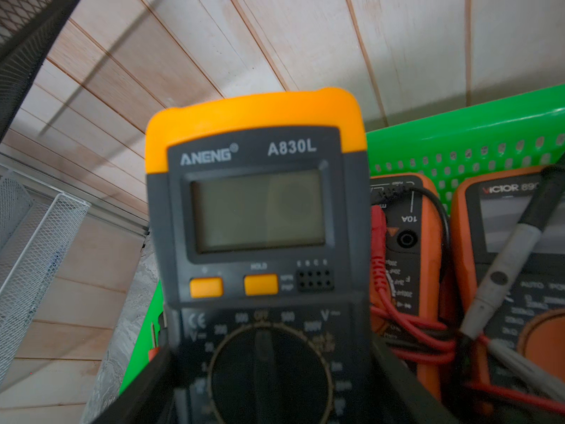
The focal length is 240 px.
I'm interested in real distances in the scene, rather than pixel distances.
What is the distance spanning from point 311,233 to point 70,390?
0.607m

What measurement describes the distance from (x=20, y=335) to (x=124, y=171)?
263 mm

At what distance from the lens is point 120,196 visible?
18.47 inches

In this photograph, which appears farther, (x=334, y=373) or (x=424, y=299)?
(x=424, y=299)

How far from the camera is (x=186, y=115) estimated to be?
0.213 ft

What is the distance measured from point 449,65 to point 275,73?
0.526ft

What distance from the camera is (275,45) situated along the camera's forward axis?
0.223 meters

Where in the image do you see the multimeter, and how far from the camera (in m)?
(256, 205), 0.065 m

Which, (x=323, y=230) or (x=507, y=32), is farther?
(x=507, y=32)

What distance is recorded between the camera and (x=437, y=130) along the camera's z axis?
0.469 feet

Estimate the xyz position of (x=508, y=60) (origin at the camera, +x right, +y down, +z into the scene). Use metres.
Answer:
(0.187, -0.117, 0.201)

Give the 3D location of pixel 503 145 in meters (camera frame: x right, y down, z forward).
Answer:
(0.120, -0.034, 0.132)

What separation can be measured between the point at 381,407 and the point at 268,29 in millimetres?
254

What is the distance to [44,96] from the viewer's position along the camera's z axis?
29.4 centimetres

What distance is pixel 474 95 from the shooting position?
22.8 centimetres

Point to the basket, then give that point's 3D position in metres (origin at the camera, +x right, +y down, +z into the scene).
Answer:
(501,121), at (0.115, -0.045, 0.127)

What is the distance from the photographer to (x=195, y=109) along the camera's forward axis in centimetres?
6.5

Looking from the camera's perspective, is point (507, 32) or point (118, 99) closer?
point (507, 32)

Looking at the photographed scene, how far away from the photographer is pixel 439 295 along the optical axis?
0.120 metres
